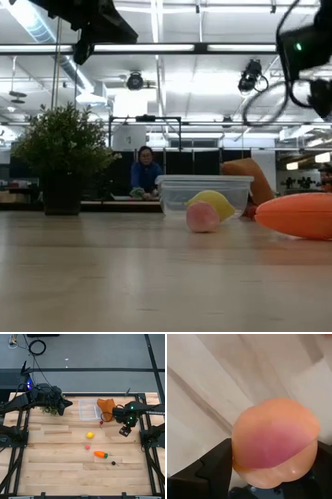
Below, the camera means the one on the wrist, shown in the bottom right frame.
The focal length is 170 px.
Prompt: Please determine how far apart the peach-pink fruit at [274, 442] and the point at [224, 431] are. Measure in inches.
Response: They're about 5.8in apart.

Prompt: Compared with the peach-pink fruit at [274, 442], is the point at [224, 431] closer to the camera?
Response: no

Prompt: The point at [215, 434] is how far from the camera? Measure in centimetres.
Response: Approximately 23.2cm.

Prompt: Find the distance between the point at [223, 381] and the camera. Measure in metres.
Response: Estimated at 0.193m.

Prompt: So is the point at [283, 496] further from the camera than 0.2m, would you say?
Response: yes

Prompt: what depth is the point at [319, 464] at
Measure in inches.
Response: It's roughly 3.7in from the lens.

